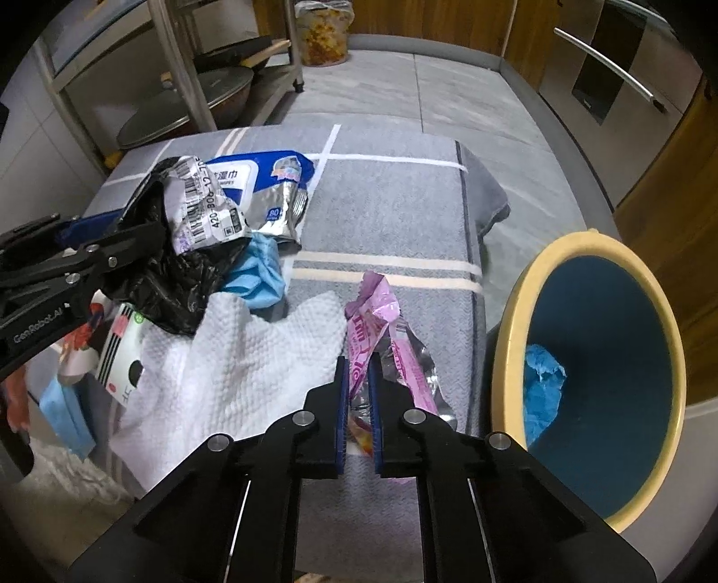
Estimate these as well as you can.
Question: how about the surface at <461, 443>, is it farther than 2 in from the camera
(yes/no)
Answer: Yes.

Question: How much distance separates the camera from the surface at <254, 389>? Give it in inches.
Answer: ~5.7 in.

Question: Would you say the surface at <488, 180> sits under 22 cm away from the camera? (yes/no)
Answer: No.

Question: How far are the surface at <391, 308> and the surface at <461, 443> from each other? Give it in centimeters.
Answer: ~7.1 cm.

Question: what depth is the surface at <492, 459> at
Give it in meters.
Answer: ~0.060 m.

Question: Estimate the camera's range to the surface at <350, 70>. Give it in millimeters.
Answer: ~817 mm.

